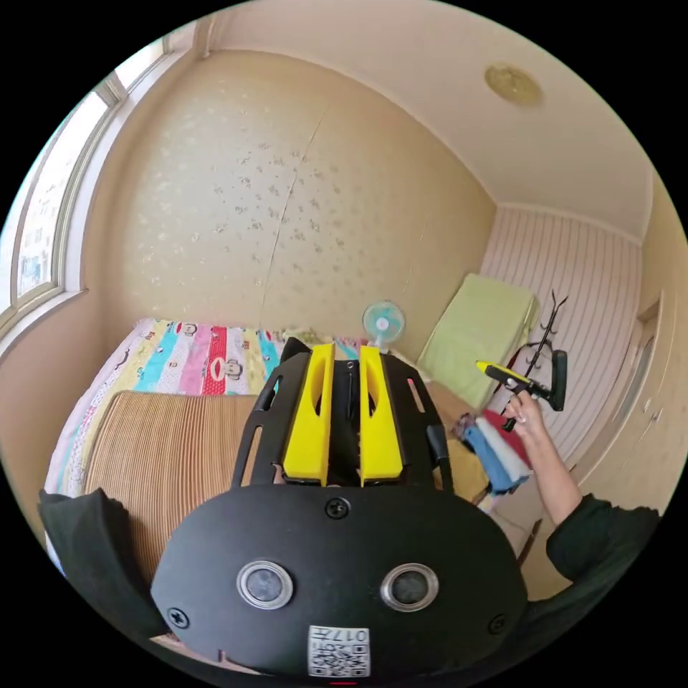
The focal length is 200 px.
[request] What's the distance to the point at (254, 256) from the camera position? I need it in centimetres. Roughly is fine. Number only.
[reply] 131
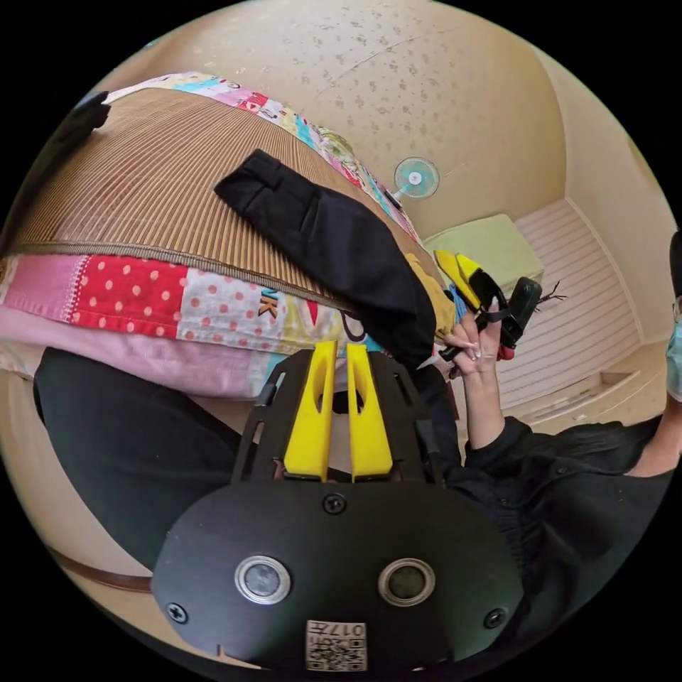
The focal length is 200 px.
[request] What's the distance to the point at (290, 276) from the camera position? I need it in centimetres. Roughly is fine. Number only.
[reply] 26
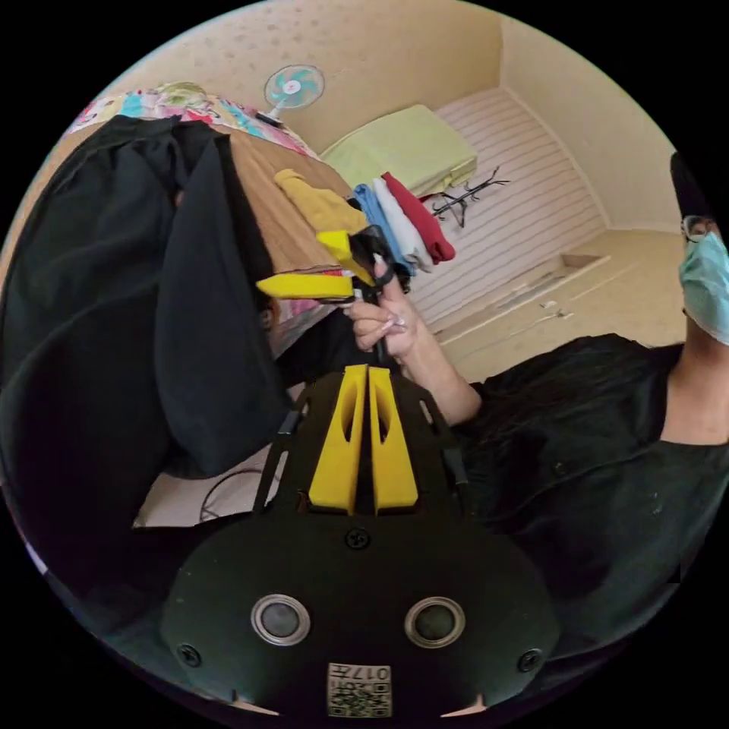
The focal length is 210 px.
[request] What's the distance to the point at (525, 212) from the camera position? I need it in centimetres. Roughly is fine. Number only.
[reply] 174
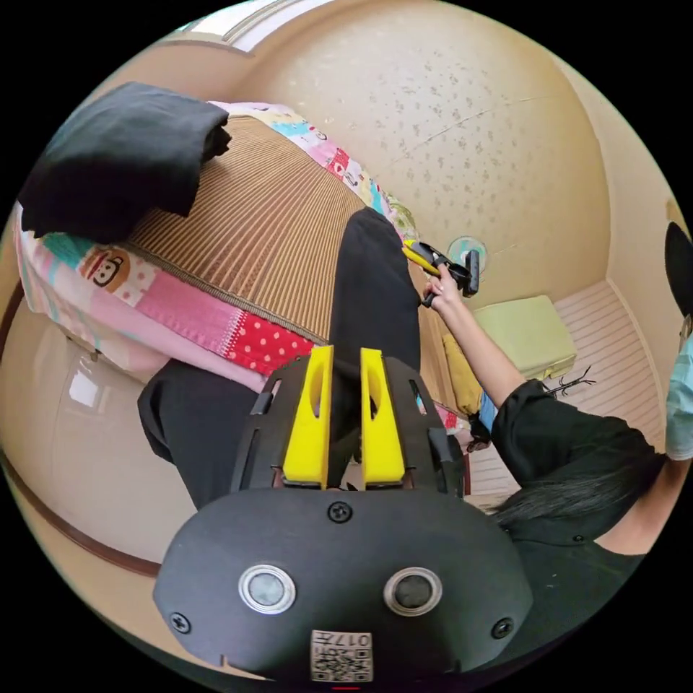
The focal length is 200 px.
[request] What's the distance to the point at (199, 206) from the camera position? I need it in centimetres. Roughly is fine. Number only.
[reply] 23
